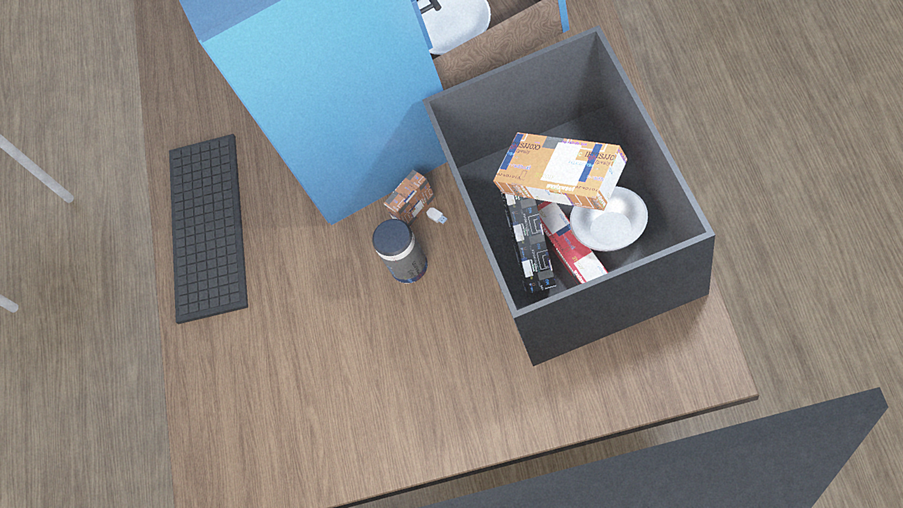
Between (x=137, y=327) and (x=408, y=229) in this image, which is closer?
(x=408, y=229)

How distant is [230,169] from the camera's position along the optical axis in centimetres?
179.2

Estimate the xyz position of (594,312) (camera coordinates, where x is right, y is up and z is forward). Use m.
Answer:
(0.210, -0.086, 1.426)

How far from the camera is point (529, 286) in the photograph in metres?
1.542

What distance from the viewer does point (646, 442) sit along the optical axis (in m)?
2.393

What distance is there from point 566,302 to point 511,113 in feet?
1.340

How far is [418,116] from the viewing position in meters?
1.577

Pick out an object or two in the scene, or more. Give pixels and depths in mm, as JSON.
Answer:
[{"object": "bowl", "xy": [611, 222], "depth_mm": 1581}]

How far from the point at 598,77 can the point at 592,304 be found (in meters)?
0.433

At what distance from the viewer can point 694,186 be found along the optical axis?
2.650m

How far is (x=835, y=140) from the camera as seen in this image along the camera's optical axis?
8.606ft

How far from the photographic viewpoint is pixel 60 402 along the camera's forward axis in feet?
9.073

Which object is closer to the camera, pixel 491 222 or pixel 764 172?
pixel 491 222

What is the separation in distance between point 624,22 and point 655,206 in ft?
4.794

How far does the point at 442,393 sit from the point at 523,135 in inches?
16.88

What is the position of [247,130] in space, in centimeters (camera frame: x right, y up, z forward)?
(-38.8, 23.4, 184.1)

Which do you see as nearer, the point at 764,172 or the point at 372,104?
the point at 372,104

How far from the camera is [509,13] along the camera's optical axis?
164.8cm
